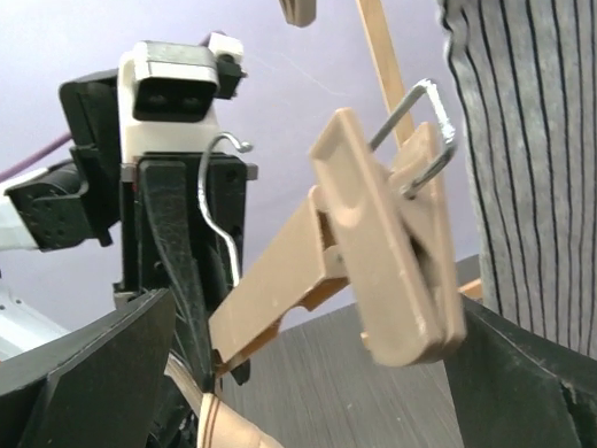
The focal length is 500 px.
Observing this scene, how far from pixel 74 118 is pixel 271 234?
0.490m

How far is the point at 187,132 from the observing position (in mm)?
293

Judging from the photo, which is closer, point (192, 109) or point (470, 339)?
point (470, 339)

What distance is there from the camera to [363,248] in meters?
0.106

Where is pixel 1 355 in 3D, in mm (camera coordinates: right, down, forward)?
(-289, 129, 484)

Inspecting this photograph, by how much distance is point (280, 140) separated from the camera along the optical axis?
77.2cm

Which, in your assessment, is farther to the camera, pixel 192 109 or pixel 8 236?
pixel 8 236

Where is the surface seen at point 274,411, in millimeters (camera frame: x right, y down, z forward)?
(-30, 246, 643)

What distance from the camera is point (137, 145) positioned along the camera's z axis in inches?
11.14

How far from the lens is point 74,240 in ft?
1.329

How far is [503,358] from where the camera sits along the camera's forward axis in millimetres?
96

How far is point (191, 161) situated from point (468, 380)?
20.6 cm

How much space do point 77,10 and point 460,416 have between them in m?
0.727

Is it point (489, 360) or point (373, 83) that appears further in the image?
point (373, 83)

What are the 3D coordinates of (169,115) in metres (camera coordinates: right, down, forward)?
(-0.072, -0.061, 0.283)

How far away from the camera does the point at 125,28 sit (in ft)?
2.264

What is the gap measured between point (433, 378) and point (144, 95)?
0.483 meters

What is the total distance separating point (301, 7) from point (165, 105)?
6.38 inches

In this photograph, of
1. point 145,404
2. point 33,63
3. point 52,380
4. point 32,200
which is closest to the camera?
point 52,380

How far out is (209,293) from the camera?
27.5cm

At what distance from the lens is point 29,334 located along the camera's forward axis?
1.621ft

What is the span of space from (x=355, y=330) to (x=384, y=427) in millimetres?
203

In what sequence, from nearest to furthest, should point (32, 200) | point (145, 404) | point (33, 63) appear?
point (145, 404)
point (32, 200)
point (33, 63)
